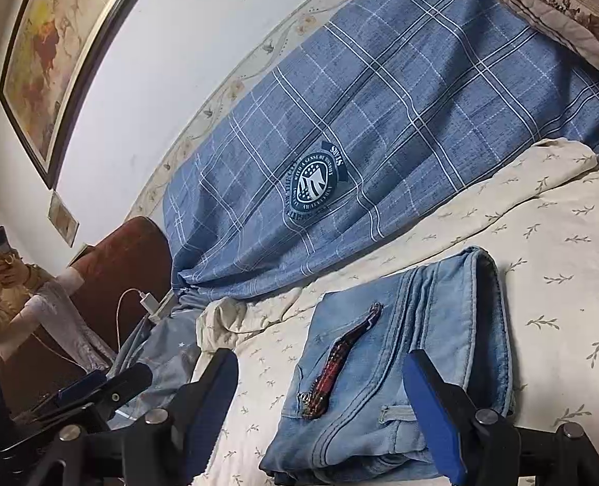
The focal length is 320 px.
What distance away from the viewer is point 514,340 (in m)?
0.192

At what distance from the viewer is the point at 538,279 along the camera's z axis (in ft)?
0.706

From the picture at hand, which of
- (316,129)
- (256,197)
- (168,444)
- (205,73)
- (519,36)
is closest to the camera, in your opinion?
(168,444)

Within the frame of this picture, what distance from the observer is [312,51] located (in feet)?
1.887

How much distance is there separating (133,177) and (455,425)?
4.767 ft

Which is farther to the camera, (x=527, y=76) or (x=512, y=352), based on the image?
(x=527, y=76)

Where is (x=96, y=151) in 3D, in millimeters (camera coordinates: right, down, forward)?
(-970, -452, 1252)

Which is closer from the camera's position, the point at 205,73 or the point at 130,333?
the point at 130,333

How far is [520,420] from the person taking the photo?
0.146 meters

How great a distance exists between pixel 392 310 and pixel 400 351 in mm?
44

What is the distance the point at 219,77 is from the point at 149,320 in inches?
31.12

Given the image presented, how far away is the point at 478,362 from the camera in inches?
7.04

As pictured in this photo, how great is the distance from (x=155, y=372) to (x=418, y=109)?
0.731m

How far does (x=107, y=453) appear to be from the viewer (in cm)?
6.1

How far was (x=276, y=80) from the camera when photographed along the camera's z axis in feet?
2.080

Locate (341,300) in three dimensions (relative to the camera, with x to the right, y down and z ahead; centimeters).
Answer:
(4.6, 6.2, 34.1)

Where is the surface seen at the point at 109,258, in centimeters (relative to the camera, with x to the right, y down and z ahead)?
(-74.1, 4.6, 108.4)

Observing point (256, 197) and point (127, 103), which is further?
point (127, 103)

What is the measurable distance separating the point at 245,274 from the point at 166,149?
699 millimetres

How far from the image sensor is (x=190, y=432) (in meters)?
0.072

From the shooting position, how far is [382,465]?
17.2cm

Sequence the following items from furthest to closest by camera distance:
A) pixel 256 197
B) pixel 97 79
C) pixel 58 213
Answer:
pixel 58 213, pixel 97 79, pixel 256 197

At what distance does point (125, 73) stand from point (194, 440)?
136.1cm
